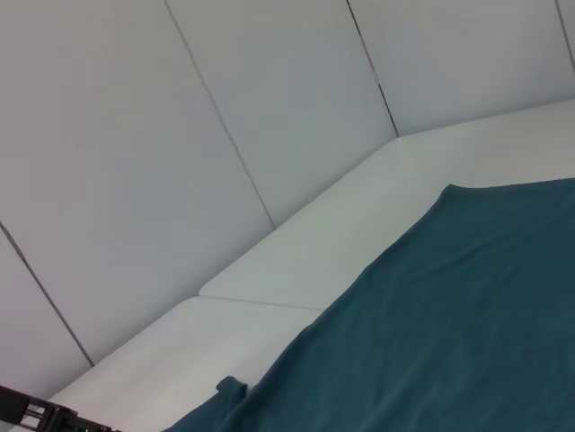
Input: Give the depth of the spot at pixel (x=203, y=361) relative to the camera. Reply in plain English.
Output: I'd estimate 65 cm.
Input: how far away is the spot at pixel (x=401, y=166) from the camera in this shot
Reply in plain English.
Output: About 100 cm from the camera.
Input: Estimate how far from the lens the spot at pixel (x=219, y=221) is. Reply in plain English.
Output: Estimated at 95 cm.
